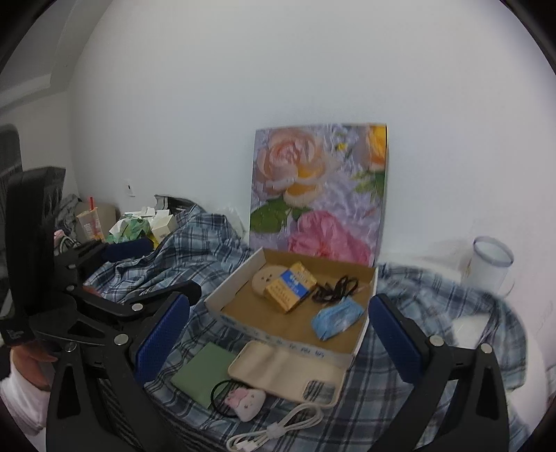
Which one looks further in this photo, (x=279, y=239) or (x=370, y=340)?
(x=279, y=239)

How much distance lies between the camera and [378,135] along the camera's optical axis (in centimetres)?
33.1

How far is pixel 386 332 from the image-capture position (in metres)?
0.084

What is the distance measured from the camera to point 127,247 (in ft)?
0.576

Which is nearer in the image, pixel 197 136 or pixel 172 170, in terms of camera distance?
pixel 197 136

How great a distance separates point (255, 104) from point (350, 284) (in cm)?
46.2

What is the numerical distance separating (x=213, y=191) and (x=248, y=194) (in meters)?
0.136

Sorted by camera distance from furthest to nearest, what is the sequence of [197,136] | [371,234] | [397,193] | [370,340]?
[197,136], [397,193], [371,234], [370,340]

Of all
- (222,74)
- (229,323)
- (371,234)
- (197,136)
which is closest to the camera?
(229,323)

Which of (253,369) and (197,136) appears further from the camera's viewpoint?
(197,136)

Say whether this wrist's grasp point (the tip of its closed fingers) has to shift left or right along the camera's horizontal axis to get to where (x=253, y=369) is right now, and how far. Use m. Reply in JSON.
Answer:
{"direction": "left", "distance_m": 0.033}

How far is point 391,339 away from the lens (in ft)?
0.259

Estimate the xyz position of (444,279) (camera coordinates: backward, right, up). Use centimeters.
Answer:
(-29.5, 30.7, -8.5)

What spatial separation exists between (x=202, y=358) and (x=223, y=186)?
19.18 inches

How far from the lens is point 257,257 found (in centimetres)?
43.6

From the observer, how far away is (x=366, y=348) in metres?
0.255

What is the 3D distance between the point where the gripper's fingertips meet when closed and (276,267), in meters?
0.287

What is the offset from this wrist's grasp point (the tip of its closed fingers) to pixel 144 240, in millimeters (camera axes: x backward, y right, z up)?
(-62, -139, 28)

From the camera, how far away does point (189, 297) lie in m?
0.129

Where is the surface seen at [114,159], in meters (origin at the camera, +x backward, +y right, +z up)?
(-0.925, -0.952, 0.424)

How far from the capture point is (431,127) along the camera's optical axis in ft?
1.013

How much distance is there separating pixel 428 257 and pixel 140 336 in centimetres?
55.0

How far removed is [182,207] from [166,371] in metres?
0.544

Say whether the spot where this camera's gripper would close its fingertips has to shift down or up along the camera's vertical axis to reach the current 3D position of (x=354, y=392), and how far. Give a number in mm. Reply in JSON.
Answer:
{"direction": "down", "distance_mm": 162}

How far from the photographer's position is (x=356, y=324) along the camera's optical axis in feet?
0.939

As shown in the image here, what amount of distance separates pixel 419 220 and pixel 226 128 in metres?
0.544

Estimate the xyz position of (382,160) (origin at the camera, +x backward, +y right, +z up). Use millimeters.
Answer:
(-337, 191, 130)
